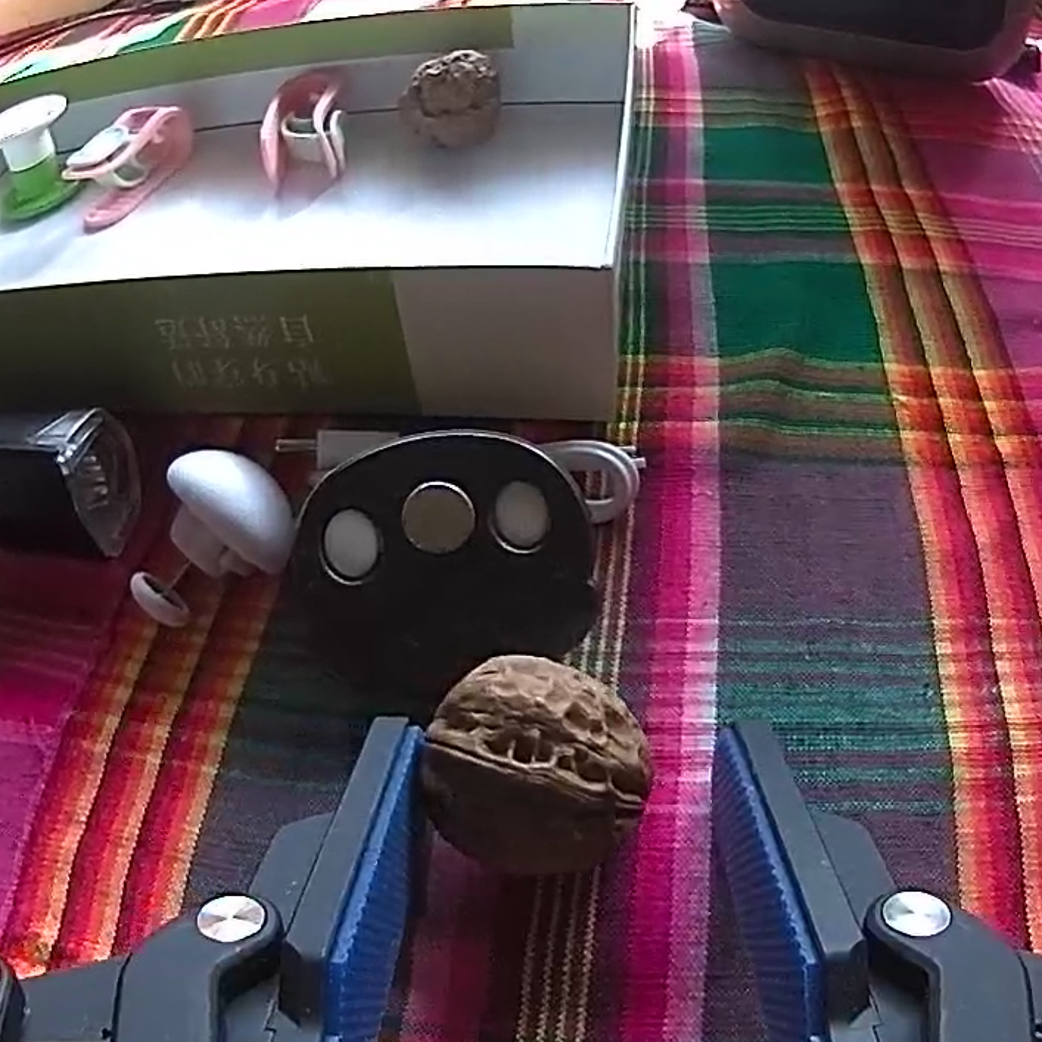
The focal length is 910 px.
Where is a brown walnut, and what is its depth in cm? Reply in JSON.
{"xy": [538, 761], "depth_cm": 10.9}
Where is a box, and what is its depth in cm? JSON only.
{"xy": [432, 282], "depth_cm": 14.8}
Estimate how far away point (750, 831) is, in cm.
9.5
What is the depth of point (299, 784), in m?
0.128
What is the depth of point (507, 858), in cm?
11.0
